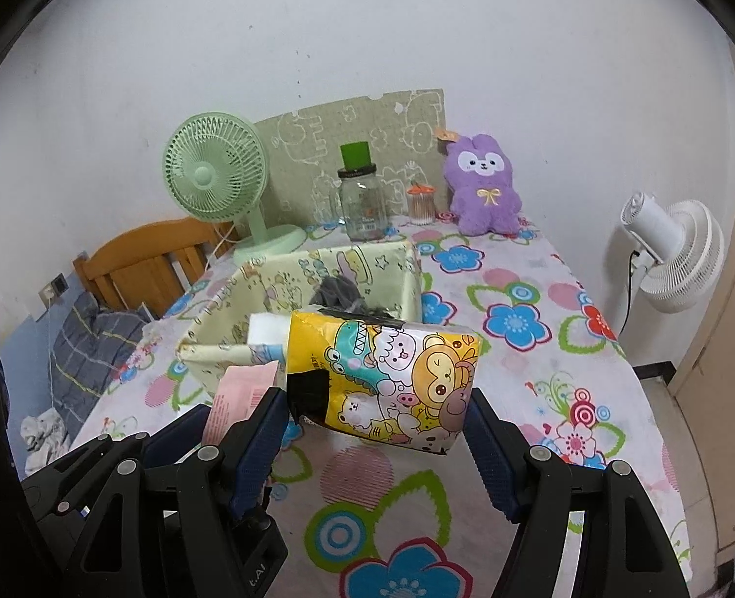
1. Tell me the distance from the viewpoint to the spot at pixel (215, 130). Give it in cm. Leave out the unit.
40.3
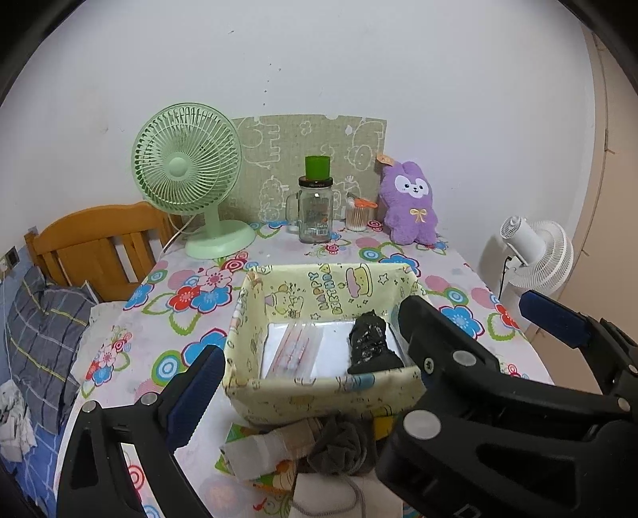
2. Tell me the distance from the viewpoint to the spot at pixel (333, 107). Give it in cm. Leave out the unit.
49.3
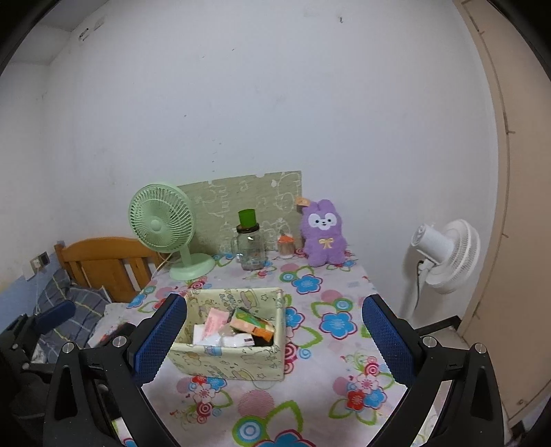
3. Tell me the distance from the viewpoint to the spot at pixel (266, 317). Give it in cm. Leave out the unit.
42.1
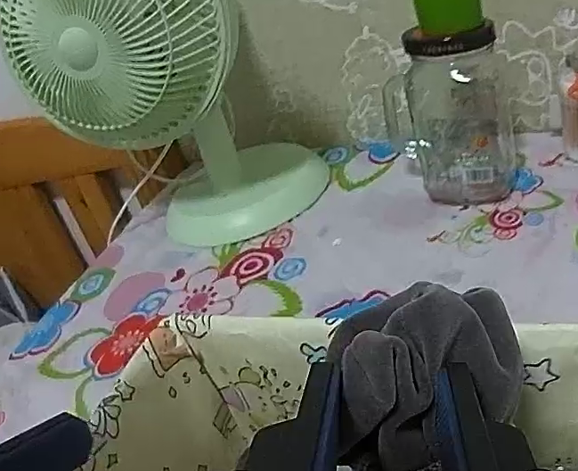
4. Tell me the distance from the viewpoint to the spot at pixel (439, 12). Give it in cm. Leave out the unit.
36.6
